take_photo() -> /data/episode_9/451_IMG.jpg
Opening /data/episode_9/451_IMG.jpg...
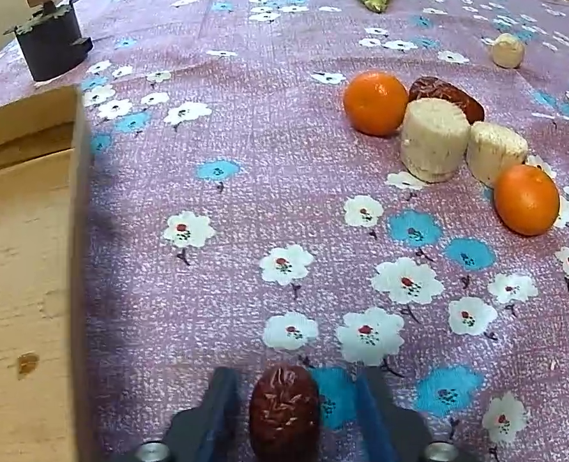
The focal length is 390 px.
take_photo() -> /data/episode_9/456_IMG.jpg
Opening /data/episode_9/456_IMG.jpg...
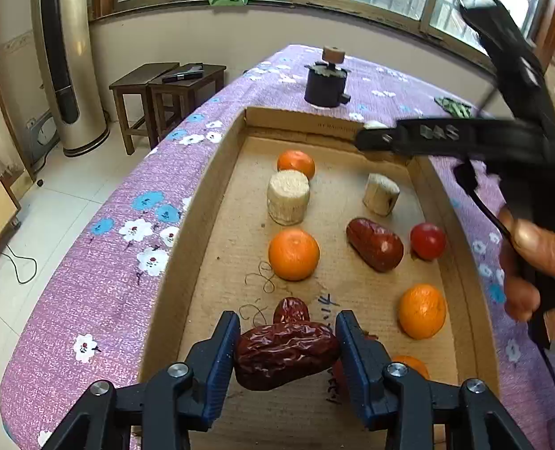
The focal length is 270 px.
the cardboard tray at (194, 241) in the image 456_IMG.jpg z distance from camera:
18 cm
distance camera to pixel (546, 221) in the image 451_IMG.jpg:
15 cm
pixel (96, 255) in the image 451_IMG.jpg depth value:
16 cm
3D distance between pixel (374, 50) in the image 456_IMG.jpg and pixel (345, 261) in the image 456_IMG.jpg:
132 cm
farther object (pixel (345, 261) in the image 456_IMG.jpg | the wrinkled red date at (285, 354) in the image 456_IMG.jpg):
pixel (345, 261) in the image 456_IMG.jpg
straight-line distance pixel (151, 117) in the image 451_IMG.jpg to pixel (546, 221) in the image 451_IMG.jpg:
22 cm
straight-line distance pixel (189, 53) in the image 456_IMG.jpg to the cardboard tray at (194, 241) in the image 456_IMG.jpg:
156 cm
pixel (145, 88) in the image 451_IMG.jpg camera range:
25 cm
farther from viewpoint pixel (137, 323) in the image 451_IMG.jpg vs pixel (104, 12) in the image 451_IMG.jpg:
pixel (104, 12) in the image 451_IMG.jpg
